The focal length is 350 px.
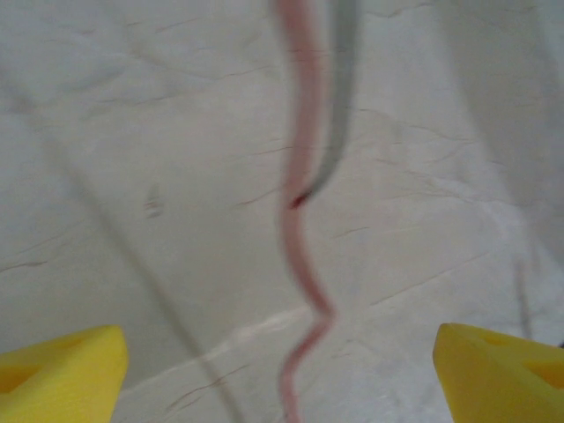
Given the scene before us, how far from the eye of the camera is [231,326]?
133 mm

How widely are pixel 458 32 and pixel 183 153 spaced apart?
0.186 m

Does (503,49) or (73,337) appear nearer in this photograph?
(73,337)

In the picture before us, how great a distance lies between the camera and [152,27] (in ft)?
0.401

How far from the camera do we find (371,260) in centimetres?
16.8

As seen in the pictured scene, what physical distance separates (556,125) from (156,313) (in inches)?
12.08

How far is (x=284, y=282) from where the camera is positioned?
14.5 centimetres

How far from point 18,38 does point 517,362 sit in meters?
0.156

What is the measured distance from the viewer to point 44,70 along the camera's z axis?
0.107 m

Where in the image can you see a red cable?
(305, 132)

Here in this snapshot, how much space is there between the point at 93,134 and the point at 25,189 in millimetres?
26

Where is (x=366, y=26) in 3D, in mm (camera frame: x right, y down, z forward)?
(44, -92, 171)

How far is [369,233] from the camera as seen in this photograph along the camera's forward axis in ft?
0.551

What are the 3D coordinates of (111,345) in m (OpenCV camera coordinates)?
(-0.042, 0.034, 0.087)

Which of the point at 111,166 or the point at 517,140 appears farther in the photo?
the point at 517,140

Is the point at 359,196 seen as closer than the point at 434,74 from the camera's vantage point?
Yes

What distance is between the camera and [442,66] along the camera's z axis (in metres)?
0.198

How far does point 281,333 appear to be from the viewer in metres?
0.144
